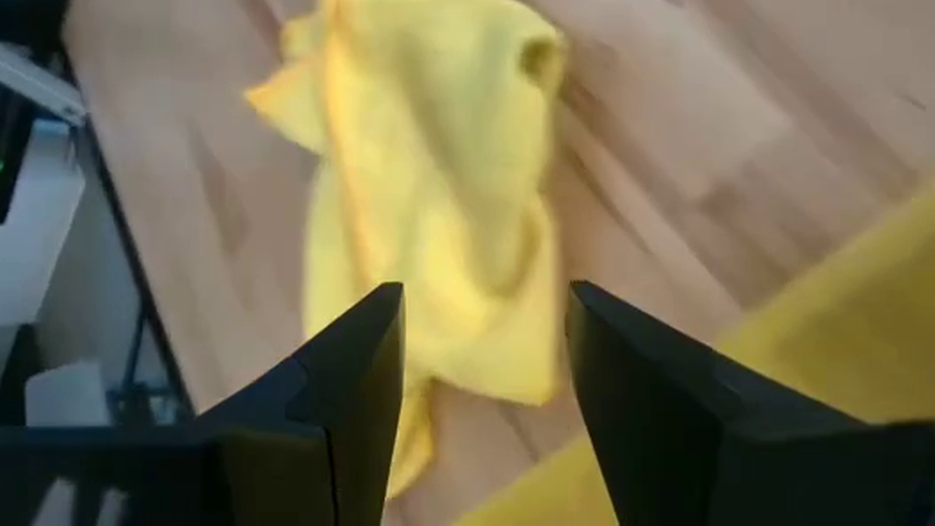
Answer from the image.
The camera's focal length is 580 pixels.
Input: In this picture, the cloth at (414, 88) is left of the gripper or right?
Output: Left.
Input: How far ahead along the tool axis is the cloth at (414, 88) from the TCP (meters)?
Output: 0.115 m.
